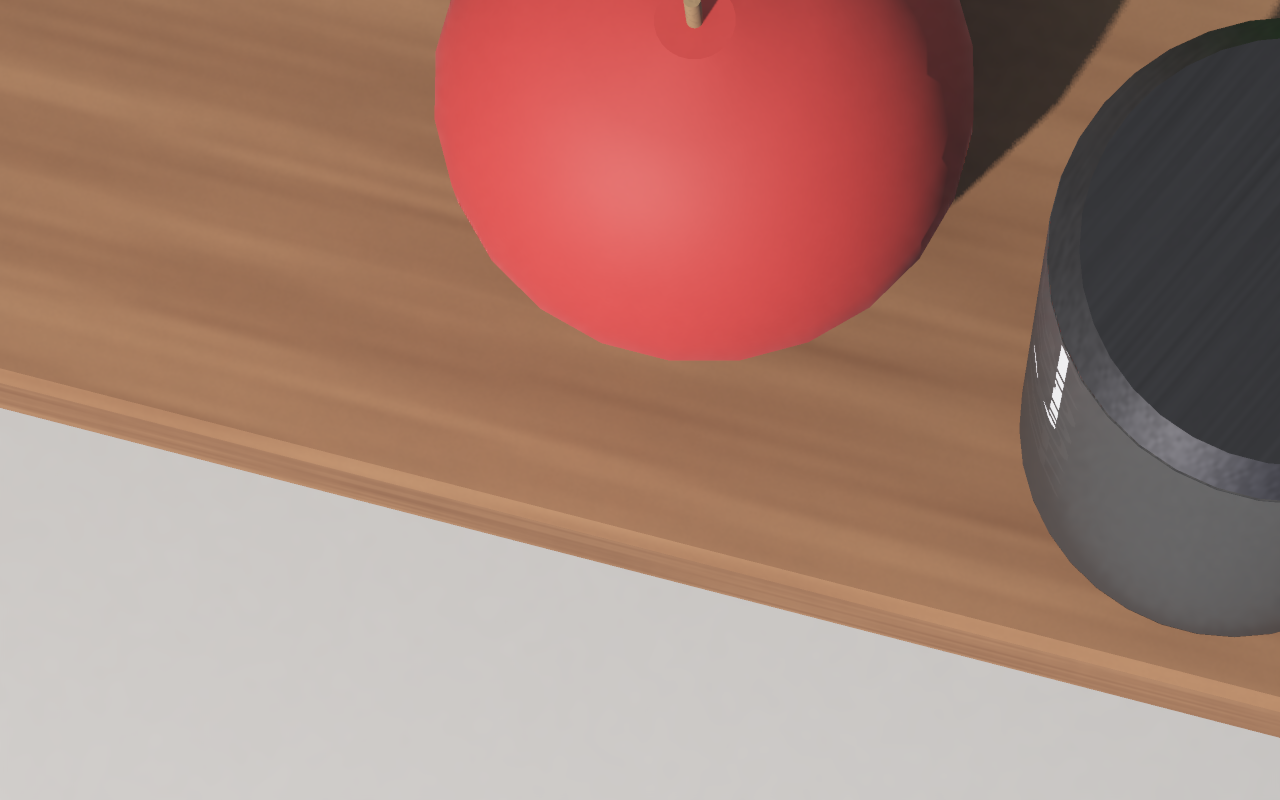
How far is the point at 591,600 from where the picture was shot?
151.1 cm

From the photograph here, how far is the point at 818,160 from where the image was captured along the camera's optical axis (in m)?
0.64

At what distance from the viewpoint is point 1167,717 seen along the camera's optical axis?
149.3 cm

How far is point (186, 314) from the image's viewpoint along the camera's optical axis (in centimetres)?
71.1

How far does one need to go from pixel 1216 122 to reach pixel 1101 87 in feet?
0.42

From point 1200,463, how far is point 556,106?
0.12 meters

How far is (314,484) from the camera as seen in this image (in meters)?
0.73

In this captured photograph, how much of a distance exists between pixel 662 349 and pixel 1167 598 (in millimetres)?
85

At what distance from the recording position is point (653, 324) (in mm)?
657

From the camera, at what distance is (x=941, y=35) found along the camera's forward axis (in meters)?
0.66

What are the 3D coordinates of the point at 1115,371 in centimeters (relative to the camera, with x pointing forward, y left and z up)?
(57.8, -6.2, 0.4)

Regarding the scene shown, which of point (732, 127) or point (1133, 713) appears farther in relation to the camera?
point (1133, 713)

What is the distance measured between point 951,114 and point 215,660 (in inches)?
34.96

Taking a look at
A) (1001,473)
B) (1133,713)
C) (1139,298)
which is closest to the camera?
(1139,298)

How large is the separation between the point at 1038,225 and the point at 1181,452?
135 mm

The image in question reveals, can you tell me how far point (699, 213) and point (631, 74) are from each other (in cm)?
2.2

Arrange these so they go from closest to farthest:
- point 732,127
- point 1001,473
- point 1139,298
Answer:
point 1139,298
point 732,127
point 1001,473

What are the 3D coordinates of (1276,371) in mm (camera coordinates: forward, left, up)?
(576, -83, 4)

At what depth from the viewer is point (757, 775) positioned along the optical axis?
1496 millimetres

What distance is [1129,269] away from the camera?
0.58m

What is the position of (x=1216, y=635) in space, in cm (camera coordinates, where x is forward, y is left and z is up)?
(68.8, -9.0, -3.7)

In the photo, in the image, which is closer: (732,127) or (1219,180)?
(1219,180)

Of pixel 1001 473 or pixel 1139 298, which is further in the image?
pixel 1001 473
